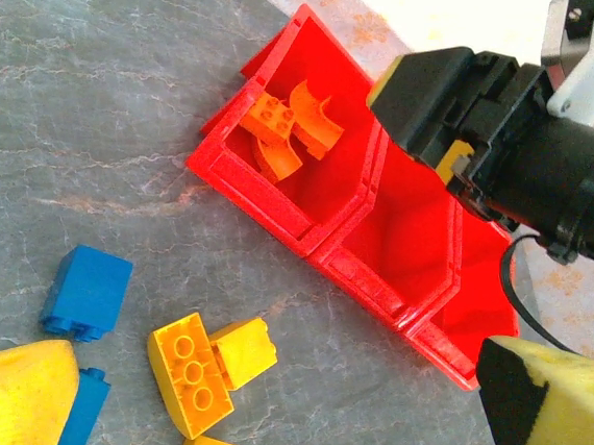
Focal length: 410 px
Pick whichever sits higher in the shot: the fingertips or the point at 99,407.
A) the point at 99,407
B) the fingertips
B)
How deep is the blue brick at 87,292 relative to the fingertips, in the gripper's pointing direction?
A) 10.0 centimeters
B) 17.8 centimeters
A)
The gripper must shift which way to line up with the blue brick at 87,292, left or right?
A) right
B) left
B)
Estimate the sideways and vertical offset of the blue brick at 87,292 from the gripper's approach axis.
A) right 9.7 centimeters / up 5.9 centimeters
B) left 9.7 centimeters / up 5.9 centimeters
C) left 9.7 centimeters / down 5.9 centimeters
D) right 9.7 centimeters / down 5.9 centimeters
C)
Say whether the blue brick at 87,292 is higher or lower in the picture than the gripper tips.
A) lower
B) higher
B)
